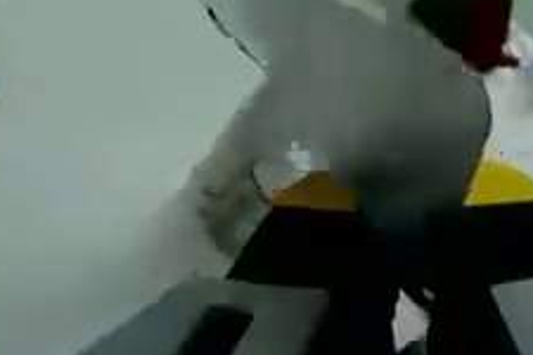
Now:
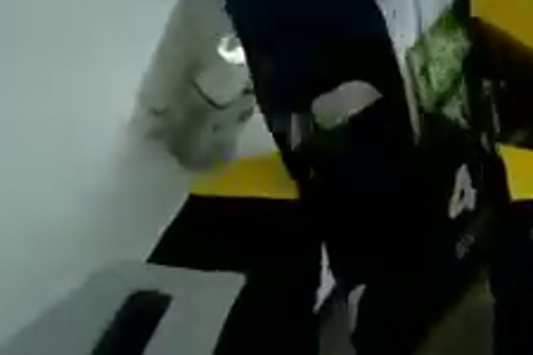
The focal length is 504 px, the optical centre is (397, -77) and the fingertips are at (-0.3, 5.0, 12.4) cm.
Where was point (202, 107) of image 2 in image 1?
[251, 199]
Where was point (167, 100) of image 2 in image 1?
[222, 184]
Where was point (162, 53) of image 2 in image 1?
[227, 139]
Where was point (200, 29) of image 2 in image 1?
[268, 126]
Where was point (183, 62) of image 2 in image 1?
[246, 153]
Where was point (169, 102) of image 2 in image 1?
[223, 186]
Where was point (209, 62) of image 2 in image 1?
[272, 159]
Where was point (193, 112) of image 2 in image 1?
[240, 202]
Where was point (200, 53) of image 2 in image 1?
[264, 148]
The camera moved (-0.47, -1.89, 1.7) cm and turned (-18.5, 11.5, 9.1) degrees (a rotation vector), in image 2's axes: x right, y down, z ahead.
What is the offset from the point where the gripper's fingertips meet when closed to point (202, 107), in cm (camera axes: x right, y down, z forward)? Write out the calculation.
Match in image 1: (251, 199)
Lens distortion: too large to triangulate
Depth by eye ≈ 30.7 cm
Right of the camera ≈ -13.2 cm
Down from the camera ≈ 12.5 cm
Offset = (right, down, depth) - fingertips = (-13.2, 12.5, 30.7) - (-0.3, 5.0, 12.4) = (-12.9, 7.5, 18.3) cm
Between the fingers? no
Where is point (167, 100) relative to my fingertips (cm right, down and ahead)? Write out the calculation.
Match in image 1: (222, 184)
Lens distortion: too large to triangulate
Depth by eye ≈ 31.6 cm
Right of the camera ≈ -16.4 cm
Down from the camera ≈ 12.6 cm
Offset = (right, down, depth) - fingertips = (-16.4, 12.6, 31.6) - (-0.3, 5.0, 12.4) = (-16.1, 7.6, 19.2) cm
Between the fingers? no
